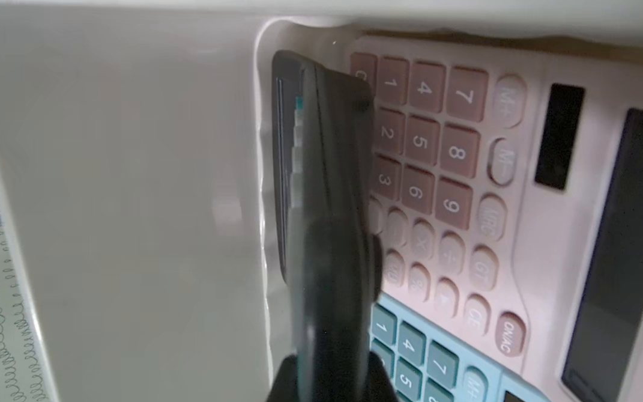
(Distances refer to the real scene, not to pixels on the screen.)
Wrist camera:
Measured point to point, the point at x=456, y=203 and the point at x=196, y=371 are 6.1 in apart.
The point at x=456, y=203 sits 6.4 in from the camera.
In camera coordinates, the point at x=538, y=293 has a depth of 5.9 in.
